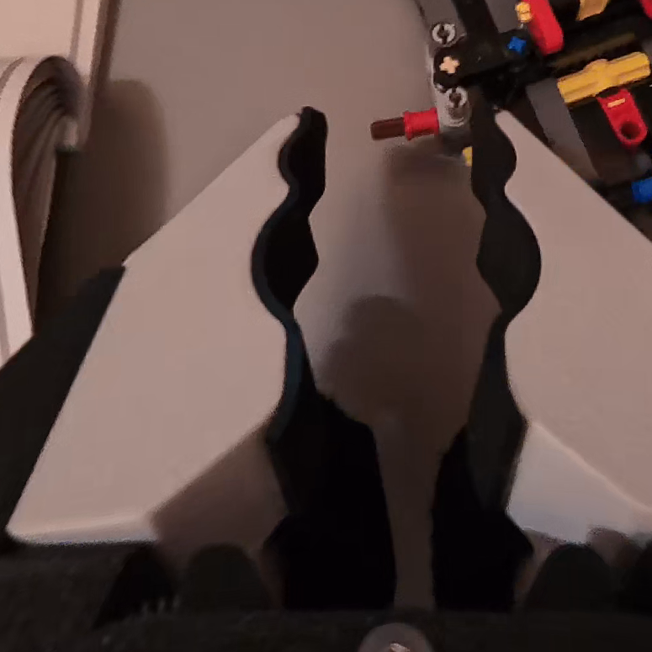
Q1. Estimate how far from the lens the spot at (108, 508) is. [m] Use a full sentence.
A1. The spot at (108, 508) lies at roughly 0.072 meters from the camera.

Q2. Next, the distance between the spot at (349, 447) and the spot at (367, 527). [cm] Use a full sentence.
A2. The vector from the spot at (349, 447) to the spot at (367, 527) has a length of 1.8 centimeters.

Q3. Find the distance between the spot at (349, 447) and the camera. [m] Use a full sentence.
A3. Along the camera's viewing axis, the spot at (349, 447) is 0.167 meters out.

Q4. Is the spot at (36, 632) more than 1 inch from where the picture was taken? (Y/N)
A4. Y

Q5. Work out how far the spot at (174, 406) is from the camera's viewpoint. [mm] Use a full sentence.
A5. From the viewpoint of this photo, the spot at (174, 406) is 80 millimeters away.

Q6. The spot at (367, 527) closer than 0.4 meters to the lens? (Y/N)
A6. Y

